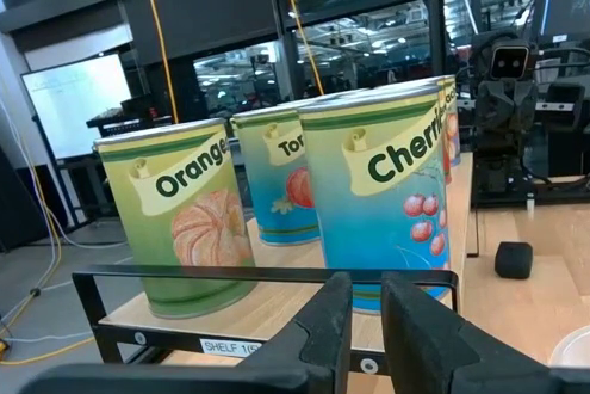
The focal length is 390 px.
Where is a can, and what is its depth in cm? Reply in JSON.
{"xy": [373, 135], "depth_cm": 15.7}
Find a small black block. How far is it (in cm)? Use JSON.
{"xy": [513, 263], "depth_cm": 47.1}
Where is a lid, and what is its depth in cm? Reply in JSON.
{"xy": [163, 130], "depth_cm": 18.9}
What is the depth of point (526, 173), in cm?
73.2
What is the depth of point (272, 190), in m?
0.280
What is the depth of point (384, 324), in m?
0.099
